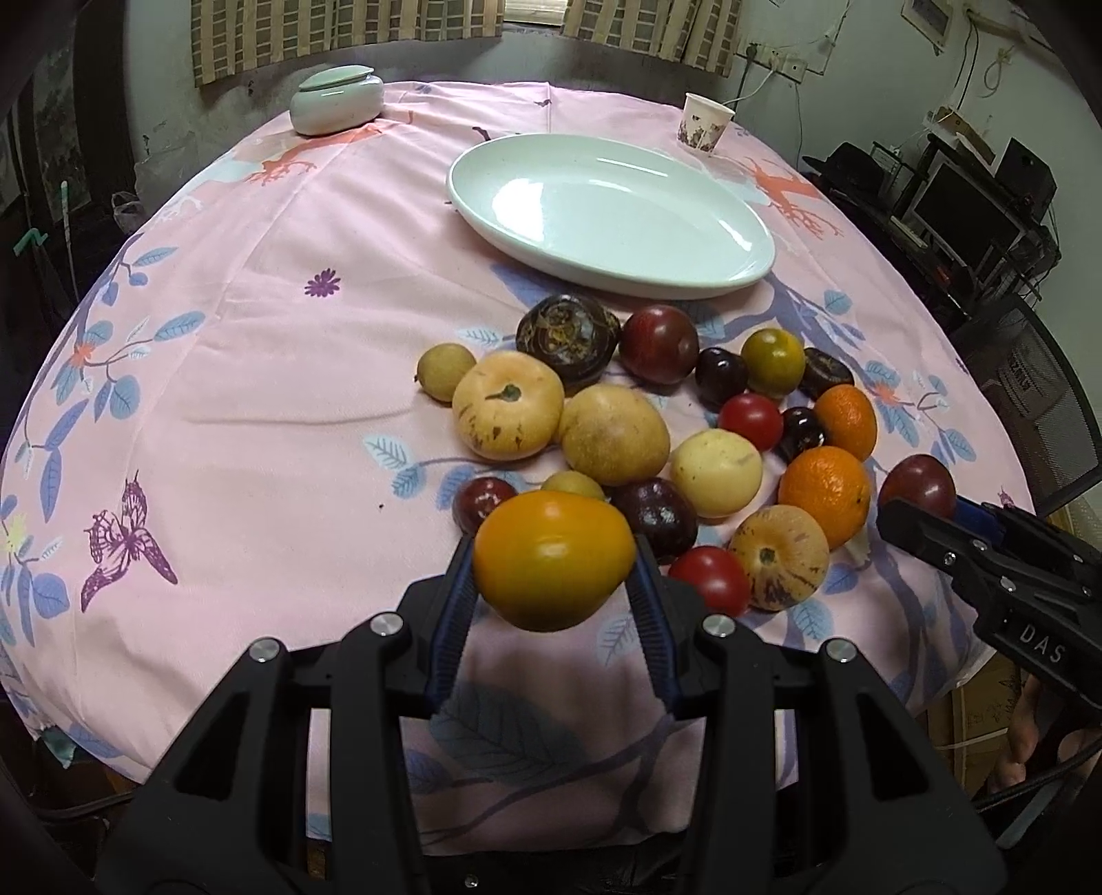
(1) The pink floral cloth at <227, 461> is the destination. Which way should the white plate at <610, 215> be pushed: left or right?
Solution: left
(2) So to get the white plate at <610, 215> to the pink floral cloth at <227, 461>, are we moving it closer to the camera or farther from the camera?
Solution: closer
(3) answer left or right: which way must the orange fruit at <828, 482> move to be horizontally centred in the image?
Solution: left
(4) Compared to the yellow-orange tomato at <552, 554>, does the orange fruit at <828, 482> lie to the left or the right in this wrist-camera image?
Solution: right
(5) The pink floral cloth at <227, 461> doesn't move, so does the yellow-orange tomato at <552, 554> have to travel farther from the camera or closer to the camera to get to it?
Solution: farther
